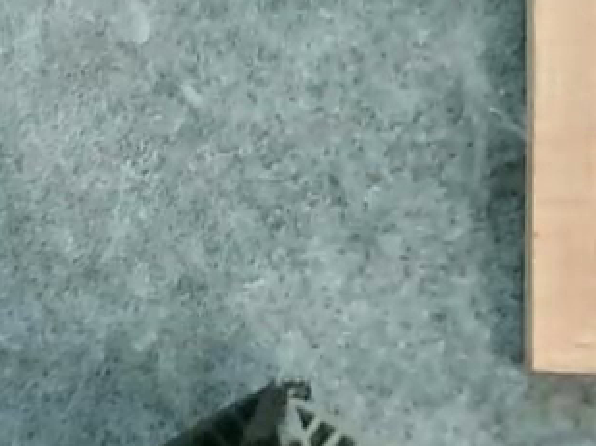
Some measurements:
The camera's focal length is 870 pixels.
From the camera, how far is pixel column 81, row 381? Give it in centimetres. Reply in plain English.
Pixel column 81, row 381 appears at a camera distance of 14.2 centimetres.

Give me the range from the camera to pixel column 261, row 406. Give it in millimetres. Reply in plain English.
The camera sees pixel column 261, row 406 at a depth of 122 millimetres.

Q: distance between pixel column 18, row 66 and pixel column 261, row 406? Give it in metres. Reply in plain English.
Taking depth into account, pixel column 18, row 66 and pixel column 261, row 406 are 0.074 metres apart.

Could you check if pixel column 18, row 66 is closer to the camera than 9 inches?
yes

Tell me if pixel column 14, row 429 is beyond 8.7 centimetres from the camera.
yes

